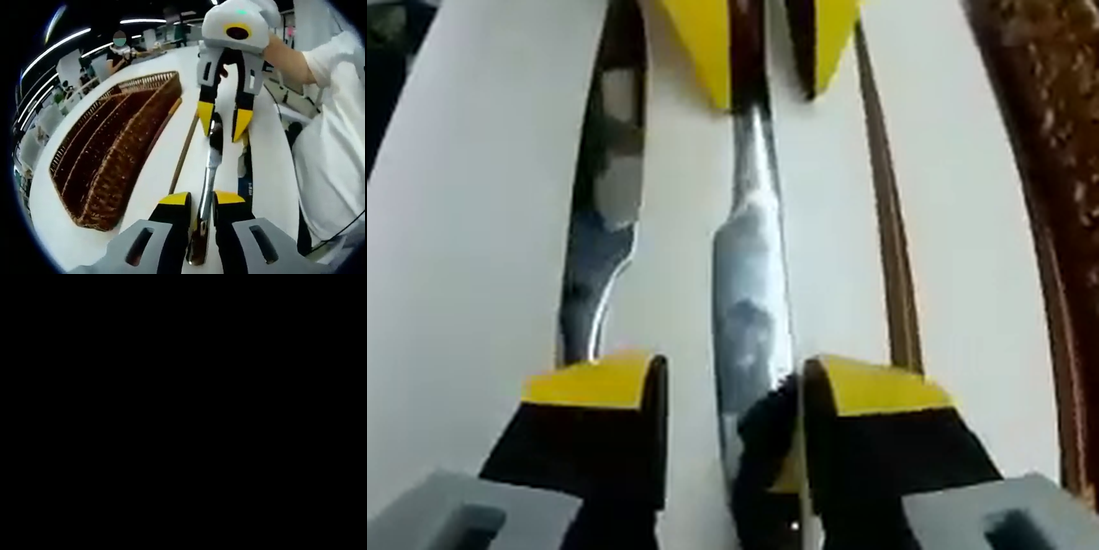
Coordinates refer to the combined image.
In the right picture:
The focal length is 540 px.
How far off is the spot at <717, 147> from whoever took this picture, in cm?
Approximately 15 cm.
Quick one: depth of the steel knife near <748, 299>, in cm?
14 cm, roughly.
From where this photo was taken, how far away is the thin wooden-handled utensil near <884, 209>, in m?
Roughly 0.15 m.
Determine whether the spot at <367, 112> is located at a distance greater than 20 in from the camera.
nope
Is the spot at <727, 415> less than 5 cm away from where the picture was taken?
nope
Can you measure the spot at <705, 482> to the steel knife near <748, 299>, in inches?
I get 2 in.
